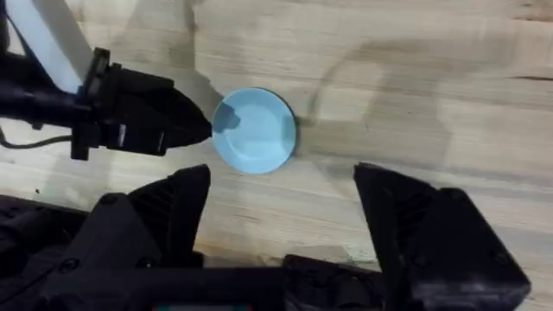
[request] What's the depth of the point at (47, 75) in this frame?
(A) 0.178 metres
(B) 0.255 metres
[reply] (B) 0.255 metres
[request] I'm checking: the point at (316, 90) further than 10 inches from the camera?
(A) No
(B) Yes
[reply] (B) Yes
